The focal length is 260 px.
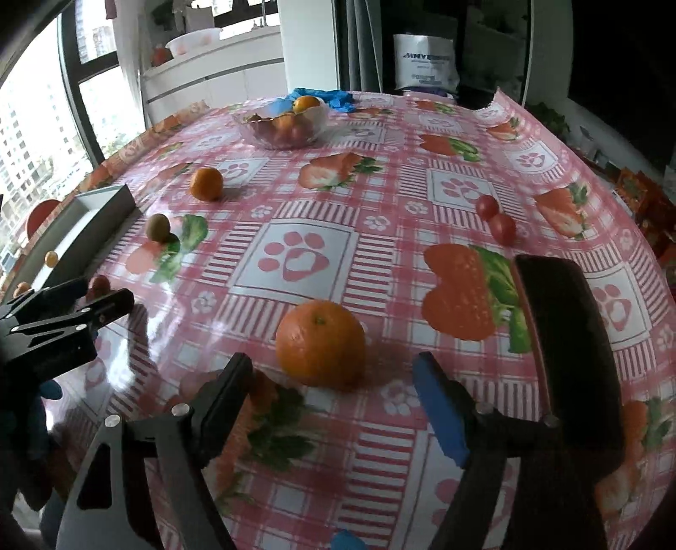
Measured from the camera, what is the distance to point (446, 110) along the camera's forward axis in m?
0.406

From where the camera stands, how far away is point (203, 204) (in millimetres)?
224

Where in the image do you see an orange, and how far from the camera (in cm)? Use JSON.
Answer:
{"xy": [320, 349], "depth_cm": 9.9}

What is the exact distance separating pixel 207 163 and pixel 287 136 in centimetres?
11.8

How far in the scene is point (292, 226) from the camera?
0.187m

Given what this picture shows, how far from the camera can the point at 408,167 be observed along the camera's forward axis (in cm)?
23.9

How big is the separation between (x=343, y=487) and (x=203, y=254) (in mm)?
177

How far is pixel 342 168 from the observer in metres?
0.240

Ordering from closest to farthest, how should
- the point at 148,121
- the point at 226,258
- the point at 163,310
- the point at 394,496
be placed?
the point at 394,496 < the point at 163,310 < the point at 226,258 < the point at 148,121

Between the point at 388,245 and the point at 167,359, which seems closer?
the point at 167,359

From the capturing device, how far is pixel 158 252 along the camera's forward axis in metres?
0.187

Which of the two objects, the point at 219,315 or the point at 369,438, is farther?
the point at 219,315

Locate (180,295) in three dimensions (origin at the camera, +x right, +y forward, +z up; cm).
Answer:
(-10.4, 15.7, -0.5)

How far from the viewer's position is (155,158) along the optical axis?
0.361 m

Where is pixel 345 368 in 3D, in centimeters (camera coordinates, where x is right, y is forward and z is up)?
(0.6, 10.3, -3.2)

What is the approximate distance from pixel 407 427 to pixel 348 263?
10.2 cm

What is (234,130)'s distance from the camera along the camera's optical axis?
37.7 centimetres
